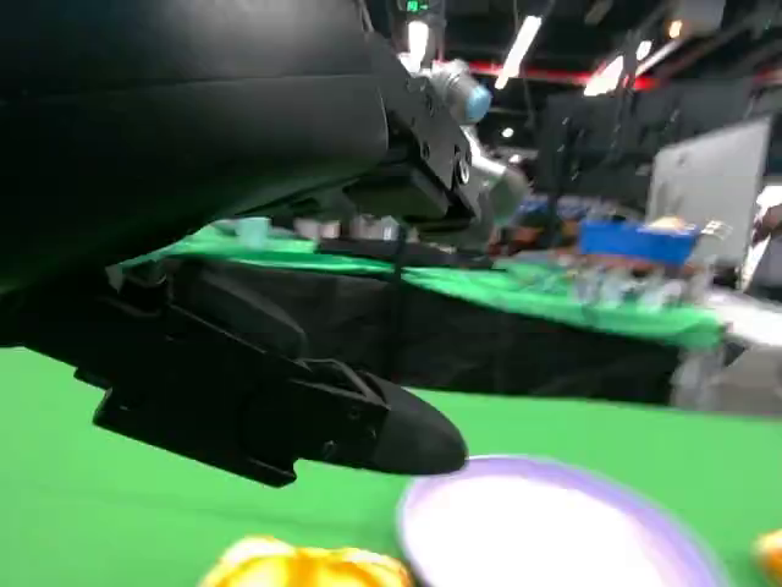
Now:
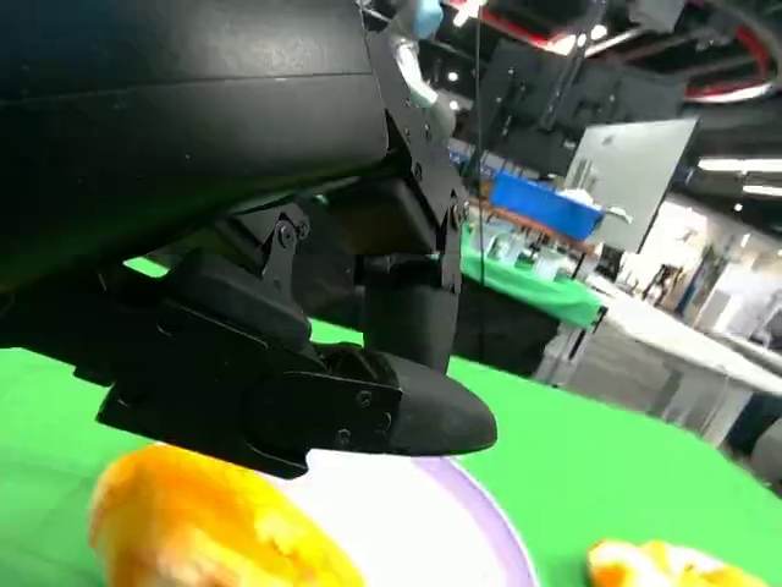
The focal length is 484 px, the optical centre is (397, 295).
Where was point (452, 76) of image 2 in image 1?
[508, 132]
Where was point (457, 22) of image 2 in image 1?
[499, 85]
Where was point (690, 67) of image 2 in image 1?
[752, 56]
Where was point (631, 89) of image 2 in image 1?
[692, 102]
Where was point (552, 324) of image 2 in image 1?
[672, 353]
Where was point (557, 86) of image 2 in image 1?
[615, 120]
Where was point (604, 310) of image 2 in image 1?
[725, 327]
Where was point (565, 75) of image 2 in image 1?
[620, 109]
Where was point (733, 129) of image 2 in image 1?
out of view
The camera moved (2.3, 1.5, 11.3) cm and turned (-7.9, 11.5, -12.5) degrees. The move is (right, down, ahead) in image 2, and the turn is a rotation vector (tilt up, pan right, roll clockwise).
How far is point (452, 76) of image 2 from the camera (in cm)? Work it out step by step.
In image 1: (508, 132)
Lens distortion: small
Corrected for the turn = (508, 132) rotated by (7.9, -11.5, 12.5) degrees = (453, 79)
Shift in y = 79 - 76 = 3 px, too small to triangulate
Estimated depth ~ 462.4 cm
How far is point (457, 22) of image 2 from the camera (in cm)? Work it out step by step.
In image 1: (499, 85)
Lens distortion: small
Corrected for the turn = (499, 85) rotated by (7.9, -11.5, 12.5) degrees = (456, 27)
Shift in y = 27 - 22 = 5 px, too small to triangulate
Estimated depth ~ 450.6 cm
